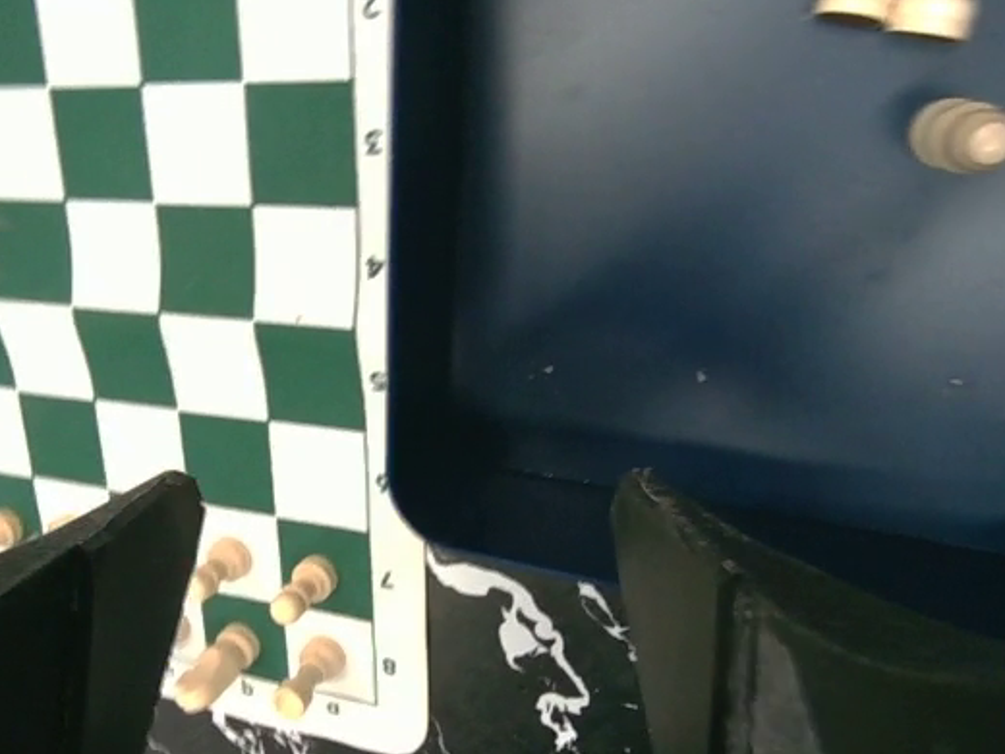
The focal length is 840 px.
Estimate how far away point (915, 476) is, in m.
0.23
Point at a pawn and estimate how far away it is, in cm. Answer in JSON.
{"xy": [321, 662], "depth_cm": 30.6}
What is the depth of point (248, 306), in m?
0.28
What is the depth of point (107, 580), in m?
0.10
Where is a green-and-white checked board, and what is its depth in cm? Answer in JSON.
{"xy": [26, 174], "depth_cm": 28.9}
